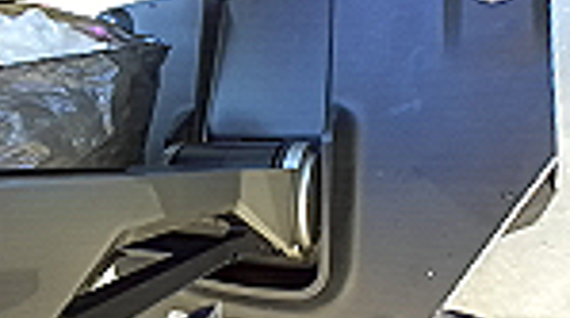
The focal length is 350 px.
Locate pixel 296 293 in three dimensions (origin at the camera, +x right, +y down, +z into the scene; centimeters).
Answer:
(1.3, 15.7, 40.3)

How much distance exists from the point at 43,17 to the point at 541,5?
48.7 cm

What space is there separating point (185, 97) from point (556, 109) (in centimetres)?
43.8

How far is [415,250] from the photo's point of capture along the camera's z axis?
15.22 inches

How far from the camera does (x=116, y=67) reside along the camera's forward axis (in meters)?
0.308

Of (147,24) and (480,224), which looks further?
(147,24)

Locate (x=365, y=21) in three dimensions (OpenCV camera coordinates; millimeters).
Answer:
(100, -173, 434)

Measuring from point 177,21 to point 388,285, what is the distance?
0.453 m

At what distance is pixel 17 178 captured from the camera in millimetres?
141

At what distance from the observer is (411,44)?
41.6cm

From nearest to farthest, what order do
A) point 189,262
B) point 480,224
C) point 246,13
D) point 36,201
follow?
1. point 36,201
2. point 189,262
3. point 480,224
4. point 246,13

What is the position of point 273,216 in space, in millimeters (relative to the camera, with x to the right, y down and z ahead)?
(-10, 51, 306)

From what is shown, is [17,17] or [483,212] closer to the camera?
[17,17]

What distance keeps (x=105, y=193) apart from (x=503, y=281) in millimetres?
670

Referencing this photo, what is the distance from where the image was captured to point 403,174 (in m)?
0.399

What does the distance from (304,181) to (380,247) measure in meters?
0.130

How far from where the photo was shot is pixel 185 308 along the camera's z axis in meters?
0.411

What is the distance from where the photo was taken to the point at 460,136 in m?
0.392

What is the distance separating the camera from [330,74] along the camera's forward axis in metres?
0.443

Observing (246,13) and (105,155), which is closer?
(105,155)

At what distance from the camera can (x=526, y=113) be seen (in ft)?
1.233

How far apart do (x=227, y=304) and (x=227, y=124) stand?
0.246m

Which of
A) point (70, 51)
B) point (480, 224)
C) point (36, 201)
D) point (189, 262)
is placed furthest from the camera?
point (480, 224)
